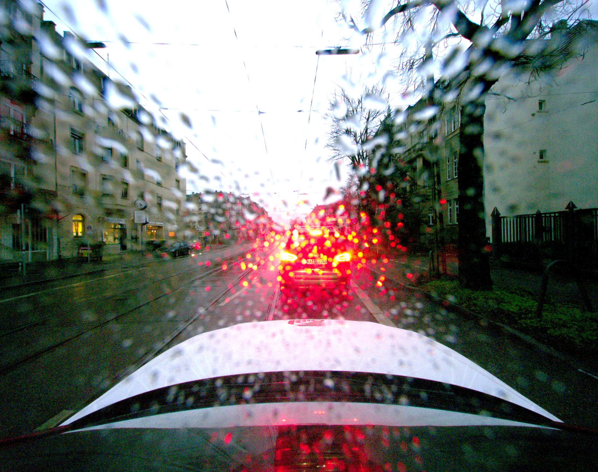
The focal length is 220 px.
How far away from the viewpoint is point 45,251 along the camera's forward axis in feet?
53.2

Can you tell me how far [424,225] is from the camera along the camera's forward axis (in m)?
21.5

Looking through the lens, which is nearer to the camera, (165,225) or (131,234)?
(131,234)

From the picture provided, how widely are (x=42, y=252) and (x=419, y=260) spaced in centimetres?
2537

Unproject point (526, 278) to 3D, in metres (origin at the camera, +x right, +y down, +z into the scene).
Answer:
(6.66, 1.29, 6.66)

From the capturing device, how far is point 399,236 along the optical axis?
1654cm

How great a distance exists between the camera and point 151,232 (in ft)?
125

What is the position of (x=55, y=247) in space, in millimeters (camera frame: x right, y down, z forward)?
(-18452, 968, 16670)

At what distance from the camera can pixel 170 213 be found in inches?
1292

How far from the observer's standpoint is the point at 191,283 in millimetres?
7753

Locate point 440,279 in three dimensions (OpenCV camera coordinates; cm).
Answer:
(397, 128, 646)

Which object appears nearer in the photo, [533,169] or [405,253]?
[405,253]

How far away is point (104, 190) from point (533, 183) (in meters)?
36.5

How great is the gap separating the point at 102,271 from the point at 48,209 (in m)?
8.11

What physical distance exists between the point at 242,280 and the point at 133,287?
3.41 meters

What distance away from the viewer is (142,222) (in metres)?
19.9

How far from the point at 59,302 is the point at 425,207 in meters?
24.3

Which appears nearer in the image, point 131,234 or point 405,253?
point 405,253

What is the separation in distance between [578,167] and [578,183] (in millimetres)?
1087

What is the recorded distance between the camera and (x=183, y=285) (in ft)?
24.1

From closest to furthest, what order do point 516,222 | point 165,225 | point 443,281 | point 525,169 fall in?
point 443,281 → point 516,222 → point 525,169 → point 165,225

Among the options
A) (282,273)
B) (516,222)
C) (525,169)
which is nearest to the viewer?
(282,273)

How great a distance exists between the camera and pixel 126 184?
74.5 feet
